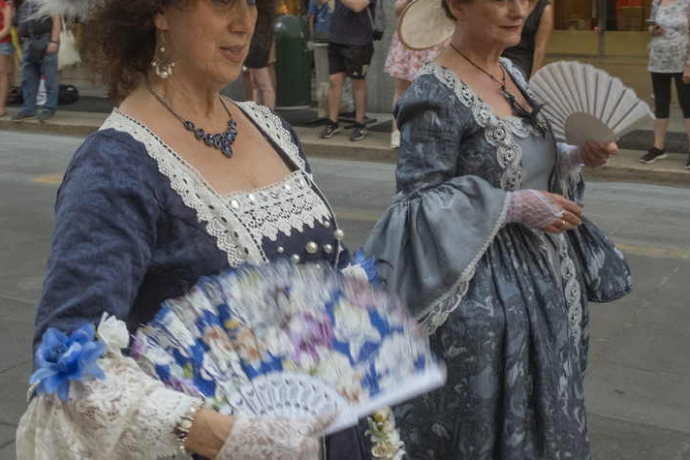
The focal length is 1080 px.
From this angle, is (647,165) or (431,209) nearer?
(431,209)

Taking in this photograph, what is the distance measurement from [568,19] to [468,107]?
15.4 metres

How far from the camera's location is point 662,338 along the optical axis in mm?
5359

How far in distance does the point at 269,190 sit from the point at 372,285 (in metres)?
0.27

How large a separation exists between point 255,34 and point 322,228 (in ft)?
1.65

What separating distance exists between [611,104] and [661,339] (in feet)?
8.83

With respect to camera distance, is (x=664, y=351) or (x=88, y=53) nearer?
(x=88, y=53)

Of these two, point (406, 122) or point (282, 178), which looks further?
point (406, 122)

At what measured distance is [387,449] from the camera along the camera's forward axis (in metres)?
2.07

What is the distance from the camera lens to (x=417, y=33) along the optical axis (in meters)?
3.20

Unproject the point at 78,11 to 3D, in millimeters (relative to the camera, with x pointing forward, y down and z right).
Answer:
(2069, -423, -516)

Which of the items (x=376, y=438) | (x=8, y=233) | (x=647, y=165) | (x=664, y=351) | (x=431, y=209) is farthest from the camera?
(x=647, y=165)

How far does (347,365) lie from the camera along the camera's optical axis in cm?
162

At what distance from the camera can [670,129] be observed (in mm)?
11411

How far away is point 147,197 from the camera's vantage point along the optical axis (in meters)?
1.78

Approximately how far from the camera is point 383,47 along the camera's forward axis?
11967mm

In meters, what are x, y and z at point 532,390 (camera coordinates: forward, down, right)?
(2.81, 0.42, 0.49)

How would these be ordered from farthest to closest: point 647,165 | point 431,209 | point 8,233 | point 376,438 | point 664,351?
point 647,165 → point 8,233 → point 664,351 → point 431,209 → point 376,438

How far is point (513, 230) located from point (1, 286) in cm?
420

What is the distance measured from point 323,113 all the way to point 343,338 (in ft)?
35.8

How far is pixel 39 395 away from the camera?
163 centimetres

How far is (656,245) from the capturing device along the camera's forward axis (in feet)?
23.4

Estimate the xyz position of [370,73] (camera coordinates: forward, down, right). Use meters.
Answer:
(12.41, -1.80, 0.29)
